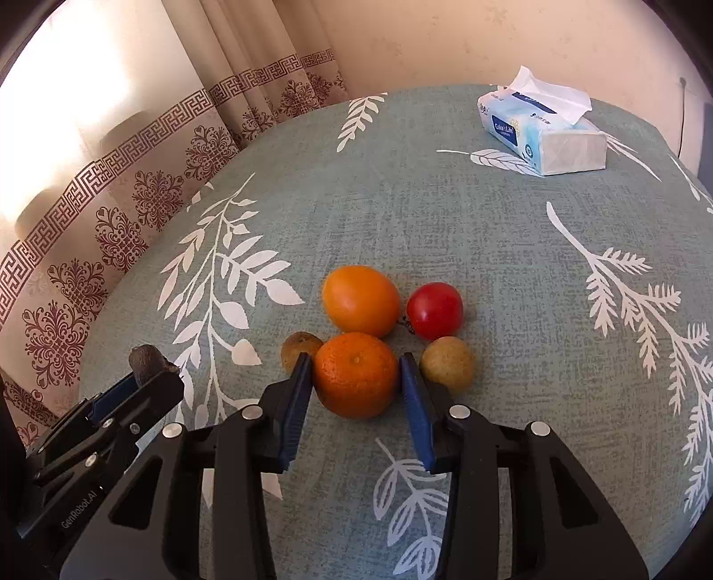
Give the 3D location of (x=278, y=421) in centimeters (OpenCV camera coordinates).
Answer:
(-2.3, 3.9, 7.6)

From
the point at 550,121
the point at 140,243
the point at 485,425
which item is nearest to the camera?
the point at 485,425

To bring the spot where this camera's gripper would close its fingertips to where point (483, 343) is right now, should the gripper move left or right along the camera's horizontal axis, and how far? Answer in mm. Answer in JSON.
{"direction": "right", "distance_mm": 65}

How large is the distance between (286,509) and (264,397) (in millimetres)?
72

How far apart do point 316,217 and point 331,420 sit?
17.0 centimetres

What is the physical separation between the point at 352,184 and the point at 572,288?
0.208 metres

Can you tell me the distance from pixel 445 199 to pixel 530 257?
83mm

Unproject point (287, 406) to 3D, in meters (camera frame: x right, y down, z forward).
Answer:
(-0.022, 0.037, 0.083)

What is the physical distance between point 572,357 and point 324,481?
0.137m

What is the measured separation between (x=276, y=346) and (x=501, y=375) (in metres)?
0.130

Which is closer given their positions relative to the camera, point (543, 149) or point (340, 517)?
point (340, 517)

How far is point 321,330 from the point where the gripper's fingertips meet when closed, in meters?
0.042

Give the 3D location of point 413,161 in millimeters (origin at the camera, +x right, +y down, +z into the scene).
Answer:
(60, -129, 244)

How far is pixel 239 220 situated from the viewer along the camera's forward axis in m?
0.281

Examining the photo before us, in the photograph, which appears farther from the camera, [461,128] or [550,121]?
[461,128]

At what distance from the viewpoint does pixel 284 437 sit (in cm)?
7.2

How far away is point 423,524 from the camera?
8.3cm

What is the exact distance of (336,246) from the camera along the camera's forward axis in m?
0.205

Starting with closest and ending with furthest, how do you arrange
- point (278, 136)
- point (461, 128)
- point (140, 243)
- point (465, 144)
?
point (465, 144)
point (461, 128)
point (140, 243)
point (278, 136)

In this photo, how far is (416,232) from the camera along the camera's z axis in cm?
18.6

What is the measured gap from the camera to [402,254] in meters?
0.179

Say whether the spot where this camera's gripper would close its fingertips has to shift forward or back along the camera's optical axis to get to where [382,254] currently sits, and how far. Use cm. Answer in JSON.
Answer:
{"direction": "forward", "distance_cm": 5.6}

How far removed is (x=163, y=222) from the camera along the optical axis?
1.417ft

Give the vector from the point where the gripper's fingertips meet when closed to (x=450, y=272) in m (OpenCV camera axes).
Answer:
(0.058, -0.049, 0.029)

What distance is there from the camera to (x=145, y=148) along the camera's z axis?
357 mm

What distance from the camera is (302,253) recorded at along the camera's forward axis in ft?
0.695
